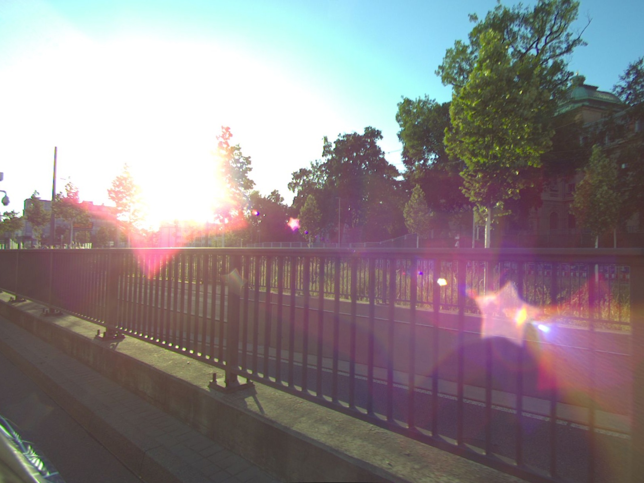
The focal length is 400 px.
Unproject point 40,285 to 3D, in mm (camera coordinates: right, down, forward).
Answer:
(-4750, 716, 6973)

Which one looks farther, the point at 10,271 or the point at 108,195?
the point at 108,195

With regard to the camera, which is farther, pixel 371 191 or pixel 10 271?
pixel 371 191

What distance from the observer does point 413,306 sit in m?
8.92

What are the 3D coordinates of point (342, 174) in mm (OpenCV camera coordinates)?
(3184, -9829, 60538)

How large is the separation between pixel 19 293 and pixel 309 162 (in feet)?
223

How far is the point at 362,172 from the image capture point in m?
59.5

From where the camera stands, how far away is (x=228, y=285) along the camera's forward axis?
1335 centimetres

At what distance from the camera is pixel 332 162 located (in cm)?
6278

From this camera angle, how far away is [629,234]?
30288 millimetres

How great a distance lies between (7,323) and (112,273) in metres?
4.15

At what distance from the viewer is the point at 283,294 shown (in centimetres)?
1058

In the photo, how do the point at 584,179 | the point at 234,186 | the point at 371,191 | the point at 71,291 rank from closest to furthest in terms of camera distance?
the point at 71,291 < the point at 234,186 < the point at 584,179 < the point at 371,191

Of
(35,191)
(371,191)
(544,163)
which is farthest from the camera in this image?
(371,191)

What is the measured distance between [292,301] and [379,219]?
53052mm

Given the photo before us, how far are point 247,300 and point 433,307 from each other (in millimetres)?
5295

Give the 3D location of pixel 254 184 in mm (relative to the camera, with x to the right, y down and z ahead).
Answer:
(-2726, -2257, 16342)

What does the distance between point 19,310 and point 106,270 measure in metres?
3.46

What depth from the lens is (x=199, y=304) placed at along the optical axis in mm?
13157

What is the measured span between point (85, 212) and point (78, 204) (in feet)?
2.51

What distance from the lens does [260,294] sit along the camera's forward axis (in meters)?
11.0

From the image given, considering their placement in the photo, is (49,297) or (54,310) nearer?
(49,297)

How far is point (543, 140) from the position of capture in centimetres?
821
